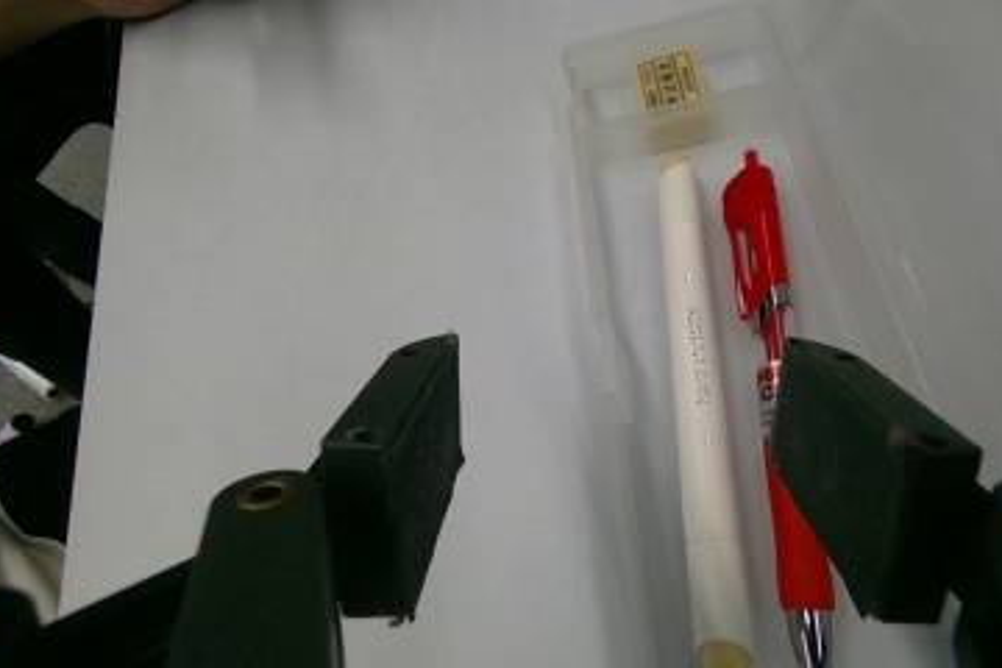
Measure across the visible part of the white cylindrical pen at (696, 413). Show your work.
True size ≈ 1.2 cm
Edges: (678, 415), (725, 410)
Size in the image = √((725 - 678)² + (415 - 410)²) = 47 px
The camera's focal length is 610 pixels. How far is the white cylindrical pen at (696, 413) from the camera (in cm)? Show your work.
Depth = focal length × true size / size in the image = 610 × 1.2 / 47 = 15.6 cm
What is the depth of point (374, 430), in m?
0.07
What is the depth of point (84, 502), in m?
0.20
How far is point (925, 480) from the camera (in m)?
0.07
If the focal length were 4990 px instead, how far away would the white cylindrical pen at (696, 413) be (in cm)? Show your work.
Depth = focal length × true size / size in the image = 4990 × 1.2 / 47 = 127.4 cm
